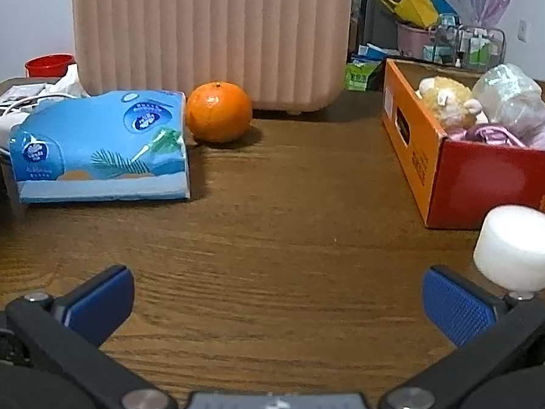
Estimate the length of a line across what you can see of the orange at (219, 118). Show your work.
True size ~ 5.8 cm
Edges: (219, 81), (219, 144)
Apparent size = 144 - 81 = 63 px
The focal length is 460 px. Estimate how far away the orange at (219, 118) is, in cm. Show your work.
Depth = focal length * true size / apparent size = 460 * 5.8 / 63 = 42.3 cm
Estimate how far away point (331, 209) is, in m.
0.332
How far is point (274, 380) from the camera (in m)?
0.192
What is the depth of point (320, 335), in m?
0.220
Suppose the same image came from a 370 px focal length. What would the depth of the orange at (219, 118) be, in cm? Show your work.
Depth = focal length * true size / apparent size = 370 * 5.8 / 63 = 34.1 cm
